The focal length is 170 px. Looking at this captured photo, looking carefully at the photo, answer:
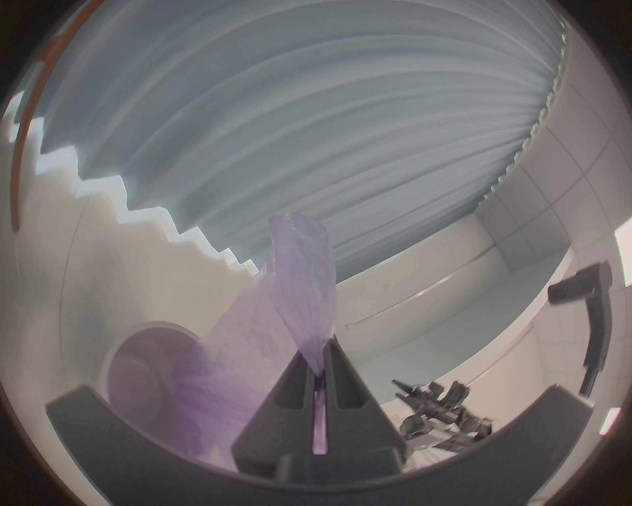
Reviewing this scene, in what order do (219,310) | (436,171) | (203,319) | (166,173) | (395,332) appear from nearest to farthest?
1. (166,173)
2. (203,319)
3. (219,310)
4. (436,171)
5. (395,332)

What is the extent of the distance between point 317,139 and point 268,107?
20.7 cm

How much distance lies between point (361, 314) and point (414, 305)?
0.65 m

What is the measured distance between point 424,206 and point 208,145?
1.36 meters

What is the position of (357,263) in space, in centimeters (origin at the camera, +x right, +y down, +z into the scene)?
(41.5, 9.6, 168.5)

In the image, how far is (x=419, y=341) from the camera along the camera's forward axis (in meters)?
1.62

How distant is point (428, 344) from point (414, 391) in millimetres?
1709

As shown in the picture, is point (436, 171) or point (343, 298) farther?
point (343, 298)

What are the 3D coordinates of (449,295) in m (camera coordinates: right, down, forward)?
(1.632, 0.515, 1.723)

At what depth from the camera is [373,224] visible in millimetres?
1131

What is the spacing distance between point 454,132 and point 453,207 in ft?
3.57

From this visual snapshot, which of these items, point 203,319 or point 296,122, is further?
point 203,319

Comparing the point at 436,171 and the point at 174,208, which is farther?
the point at 436,171

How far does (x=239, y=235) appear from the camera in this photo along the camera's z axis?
71.2cm

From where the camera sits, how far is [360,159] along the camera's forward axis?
2.091ft

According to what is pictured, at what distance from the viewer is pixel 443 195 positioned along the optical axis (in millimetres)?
1094

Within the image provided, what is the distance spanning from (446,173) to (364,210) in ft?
2.00

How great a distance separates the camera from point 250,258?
2.892ft

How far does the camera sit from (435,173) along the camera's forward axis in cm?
82.2

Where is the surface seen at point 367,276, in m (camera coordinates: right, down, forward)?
(0.633, 0.289, 2.048)

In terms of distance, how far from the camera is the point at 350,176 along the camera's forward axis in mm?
667

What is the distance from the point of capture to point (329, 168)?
0.64 m

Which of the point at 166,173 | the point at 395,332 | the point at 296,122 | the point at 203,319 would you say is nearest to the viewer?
the point at 166,173
